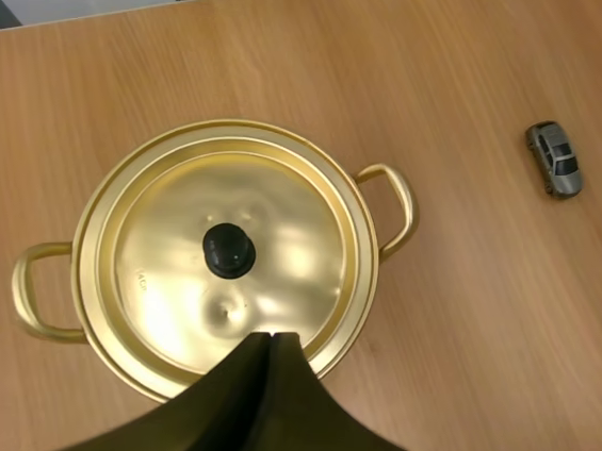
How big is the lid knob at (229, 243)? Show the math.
True span: about 2.8 cm
Edge pixels: (229, 223), (229, 278)
Span in pixels = 278 - 223 = 55 px
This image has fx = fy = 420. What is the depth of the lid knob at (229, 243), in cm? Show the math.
Depth = focal length * true span / span in pixels = 420 * 2.8 / 55 = 21.4 cm
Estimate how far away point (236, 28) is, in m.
0.365
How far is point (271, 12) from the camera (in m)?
0.373
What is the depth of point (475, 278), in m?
0.319
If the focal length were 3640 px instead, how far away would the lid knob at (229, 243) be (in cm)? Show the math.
Depth = focal length * true span / span in pixels = 3640 * 2.8 / 55 = 185.3 cm
